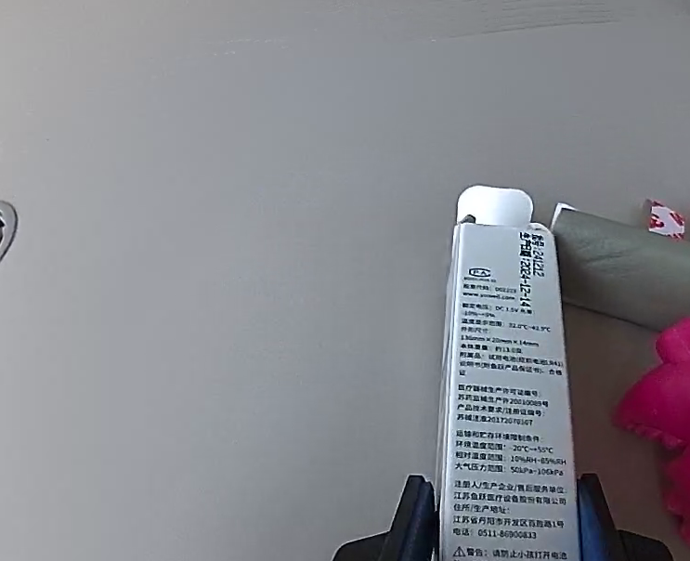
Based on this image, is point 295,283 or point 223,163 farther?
point 223,163

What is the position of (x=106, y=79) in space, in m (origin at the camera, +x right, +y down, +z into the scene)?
(-0.116, -0.095, 0.242)

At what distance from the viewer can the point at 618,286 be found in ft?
0.509

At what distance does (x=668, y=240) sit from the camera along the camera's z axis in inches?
5.85

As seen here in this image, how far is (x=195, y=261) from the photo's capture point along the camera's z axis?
19.4 cm

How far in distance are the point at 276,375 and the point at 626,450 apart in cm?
10.0

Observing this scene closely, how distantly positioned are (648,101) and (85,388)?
0.307m

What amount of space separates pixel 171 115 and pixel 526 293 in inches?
7.99

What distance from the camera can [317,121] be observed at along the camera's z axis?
10.00 inches

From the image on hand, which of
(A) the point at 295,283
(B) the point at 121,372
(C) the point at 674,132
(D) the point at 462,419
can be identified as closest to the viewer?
(D) the point at 462,419

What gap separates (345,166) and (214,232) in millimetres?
59

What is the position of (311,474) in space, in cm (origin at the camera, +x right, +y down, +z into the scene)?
(-1.0, 4.8, 13.9)

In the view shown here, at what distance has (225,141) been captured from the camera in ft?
0.807

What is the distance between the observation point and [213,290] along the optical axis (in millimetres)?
184

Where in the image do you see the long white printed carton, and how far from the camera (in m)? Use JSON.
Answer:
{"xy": [510, 518], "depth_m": 0.097}

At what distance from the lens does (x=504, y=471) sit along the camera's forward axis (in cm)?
10.3

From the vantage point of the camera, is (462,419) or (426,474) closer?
(462,419)

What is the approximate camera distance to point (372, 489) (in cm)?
13.5
